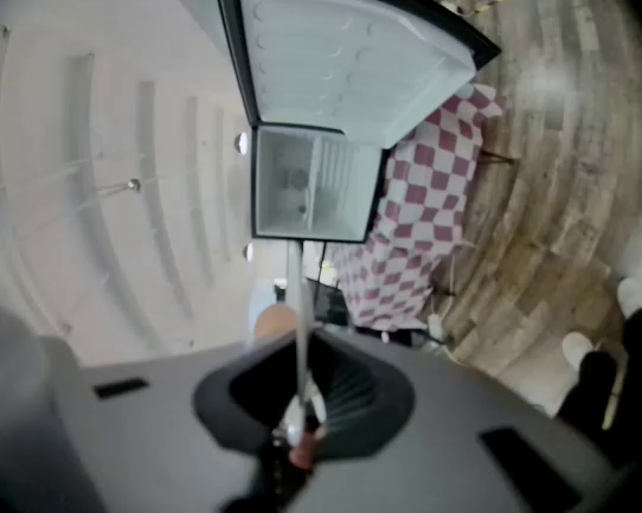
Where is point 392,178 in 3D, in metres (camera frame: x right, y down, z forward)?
(0.251, -0.266, 0.564)

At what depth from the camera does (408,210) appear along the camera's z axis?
56.1cm

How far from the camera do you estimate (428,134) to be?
0.434 m

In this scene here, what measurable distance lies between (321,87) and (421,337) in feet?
5.219

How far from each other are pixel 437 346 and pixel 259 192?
57.35 inches

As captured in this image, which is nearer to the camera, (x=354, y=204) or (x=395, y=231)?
(x=395, y=231)

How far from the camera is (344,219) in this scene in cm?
84.9

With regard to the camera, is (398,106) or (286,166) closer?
(398,106)

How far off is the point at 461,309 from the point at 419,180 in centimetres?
95.5

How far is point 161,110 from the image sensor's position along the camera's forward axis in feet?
5.827

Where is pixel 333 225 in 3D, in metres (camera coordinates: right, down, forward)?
(0.055, -0.134, 0.766)

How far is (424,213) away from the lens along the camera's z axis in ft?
1.912

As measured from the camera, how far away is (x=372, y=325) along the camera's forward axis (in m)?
0.878

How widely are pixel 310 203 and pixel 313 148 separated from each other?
25.6 centimetres

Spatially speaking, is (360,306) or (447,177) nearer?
(447,177)

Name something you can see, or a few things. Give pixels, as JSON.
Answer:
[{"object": "egg", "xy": [271, 325]}]

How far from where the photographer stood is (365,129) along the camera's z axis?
42.6cm

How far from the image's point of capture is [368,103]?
1.098ft
